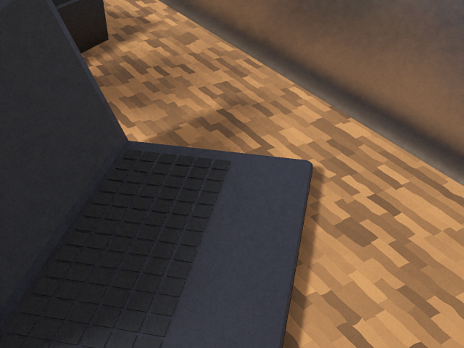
Camera-to-pixel (32, 331) range? (in cm) Answer: 40.9
What's the camera's distance to the laptop at (129, 216)? (in cm) Answer: 51.1
Estimate the camera's range to pixel (170, 141). (in cm) Answer: 63.9
Taking depth into account, what's the distance between the laptop at (129, 216) and pixel (191, 230)? (in cm) Answer: 6.0
